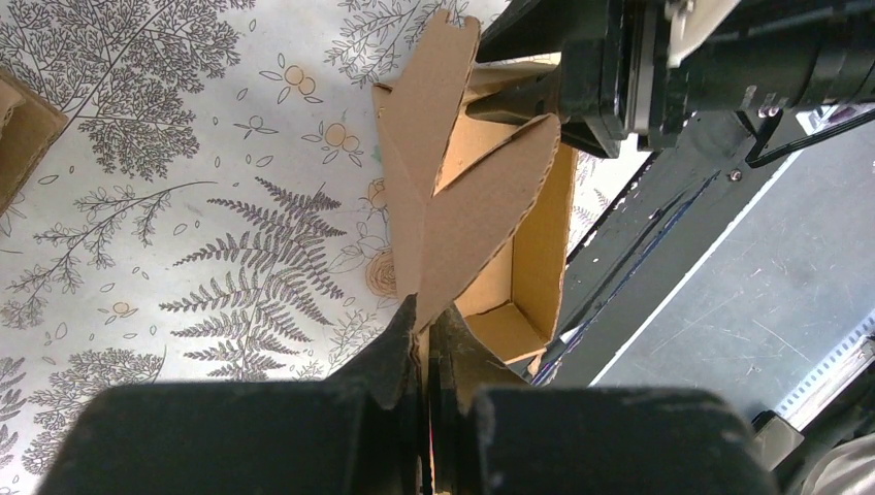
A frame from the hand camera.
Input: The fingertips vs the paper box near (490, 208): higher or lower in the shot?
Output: lower
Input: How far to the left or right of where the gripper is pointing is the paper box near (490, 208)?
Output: right by 0.015 meters
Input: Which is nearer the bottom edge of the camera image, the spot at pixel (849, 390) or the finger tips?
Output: the spot at pixel (849, 390)
